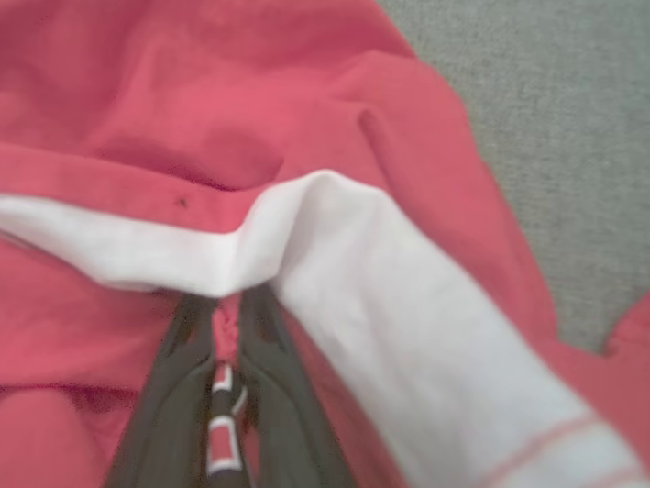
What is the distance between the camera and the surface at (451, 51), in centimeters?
About 13.5 centimeters
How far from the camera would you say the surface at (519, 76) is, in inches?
About 5.3 inches
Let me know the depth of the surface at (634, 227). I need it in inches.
About 4.7 inches
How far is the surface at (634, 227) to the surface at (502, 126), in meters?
About 0.038 meters
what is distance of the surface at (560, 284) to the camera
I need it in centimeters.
About 11.2 centimeters
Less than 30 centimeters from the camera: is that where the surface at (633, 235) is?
Yep
